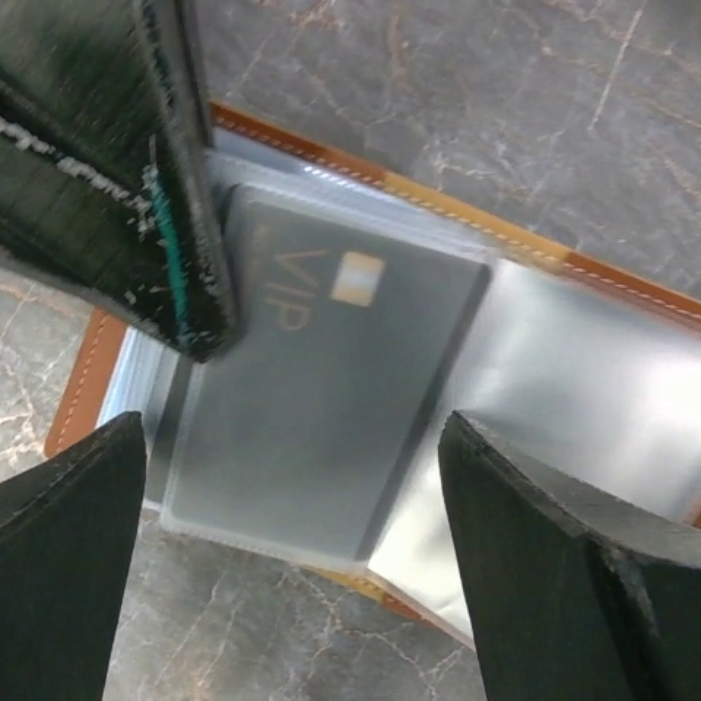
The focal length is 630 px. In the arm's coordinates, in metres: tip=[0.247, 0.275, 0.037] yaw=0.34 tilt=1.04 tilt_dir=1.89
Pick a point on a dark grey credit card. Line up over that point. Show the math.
Dark grey credit card: pixel (300, 412)
Where the gripper would land: (292, 423)
Gap right in the image ≈ 0.001 m
Gap up in the image ≈ 0.002 m
Image right, in the arm's axes = (cos(yaw), sin(yaw)) = (cos(0.34), sin(0.34)) = (0.943, 0.333)
Image up, in the arm's axes = (-sin(yaw), cos(yaw)) = (-0.333, 0.943)
Move = gap right × image right + gap up × image up = 0.001 × (0.943, 0.333) + 0.002 × (-0.333, 0.943) = (0.000, 0.002) m
New position = tip + move = (0.247, 0.275) + (0.000, 0.002) = (0.247, 0.277) m
Distance to move = √(0.000² + 0.002²) = 0.002 m
Lined up to begin with (within 0.02 m)? 0.002 < 0.02, so yes
